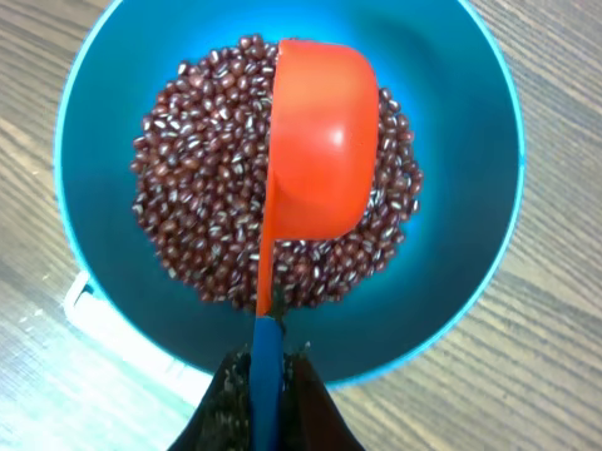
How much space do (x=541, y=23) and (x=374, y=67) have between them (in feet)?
0.421

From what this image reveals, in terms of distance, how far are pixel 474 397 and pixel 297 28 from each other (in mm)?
233

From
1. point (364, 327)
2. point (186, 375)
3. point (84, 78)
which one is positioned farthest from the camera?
point (186, 375)

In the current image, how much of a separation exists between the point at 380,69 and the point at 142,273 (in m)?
0.143

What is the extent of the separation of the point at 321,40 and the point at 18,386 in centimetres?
27.2

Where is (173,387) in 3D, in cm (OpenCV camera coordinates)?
(-7.4, 9.5, 23.3)

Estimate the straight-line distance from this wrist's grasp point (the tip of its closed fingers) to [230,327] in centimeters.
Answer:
8.8

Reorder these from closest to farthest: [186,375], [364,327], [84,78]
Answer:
[84,78]
[364,327]
[186,375]

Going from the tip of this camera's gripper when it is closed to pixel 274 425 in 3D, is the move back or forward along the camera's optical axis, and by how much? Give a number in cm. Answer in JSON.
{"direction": "back", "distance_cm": 2.6}

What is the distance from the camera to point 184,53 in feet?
0.595

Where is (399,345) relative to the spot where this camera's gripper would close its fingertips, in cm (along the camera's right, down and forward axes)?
(4.2, 1.0, 5.9)

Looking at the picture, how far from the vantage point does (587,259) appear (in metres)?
0.252

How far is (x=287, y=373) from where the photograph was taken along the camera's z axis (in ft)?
0.261

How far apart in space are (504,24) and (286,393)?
26.1 cm

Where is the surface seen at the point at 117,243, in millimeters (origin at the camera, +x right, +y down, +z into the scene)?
(-75, 7, 162)

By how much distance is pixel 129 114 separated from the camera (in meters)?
0.171

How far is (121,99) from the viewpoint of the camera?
0.539ft

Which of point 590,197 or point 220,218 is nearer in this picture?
point 220,218

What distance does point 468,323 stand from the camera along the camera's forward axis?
0.251m

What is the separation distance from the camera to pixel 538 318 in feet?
0.827

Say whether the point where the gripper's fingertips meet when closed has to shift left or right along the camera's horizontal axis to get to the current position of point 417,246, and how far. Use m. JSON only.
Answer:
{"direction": "right", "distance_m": 0.059}

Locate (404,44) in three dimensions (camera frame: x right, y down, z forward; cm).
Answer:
(4.4, -7.8, 17.6)

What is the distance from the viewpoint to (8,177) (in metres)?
0.242

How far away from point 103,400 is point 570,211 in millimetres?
308

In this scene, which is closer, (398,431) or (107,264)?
(107,264)

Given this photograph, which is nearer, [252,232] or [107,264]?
[107,264]

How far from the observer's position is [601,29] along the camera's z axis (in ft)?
0.817
